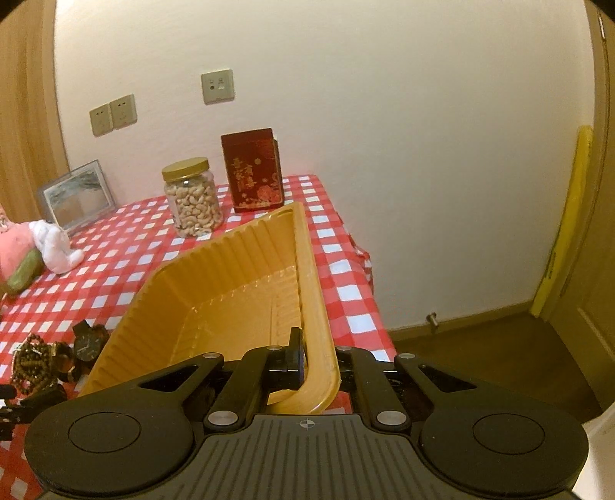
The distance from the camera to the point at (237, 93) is 25.2 inches.
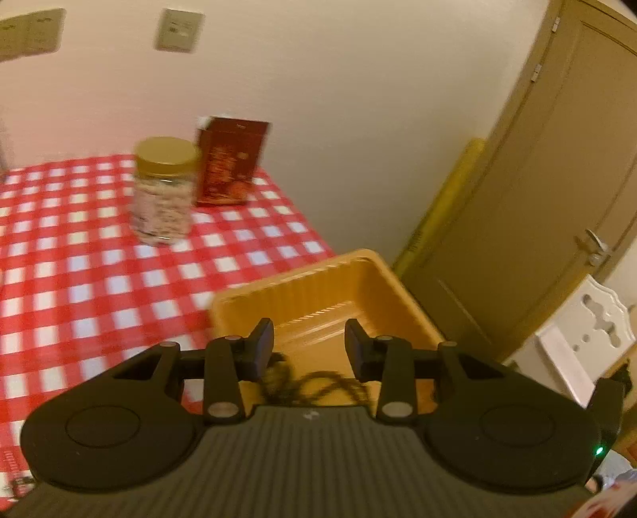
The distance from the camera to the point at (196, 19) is 16.7 inches.
